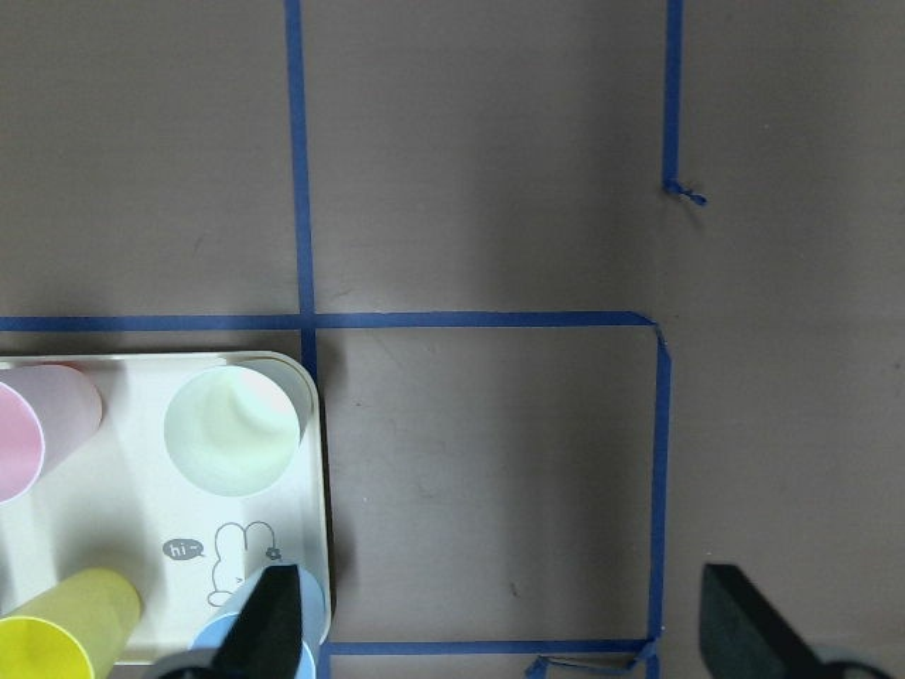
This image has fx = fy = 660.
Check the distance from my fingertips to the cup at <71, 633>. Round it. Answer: 34 cm
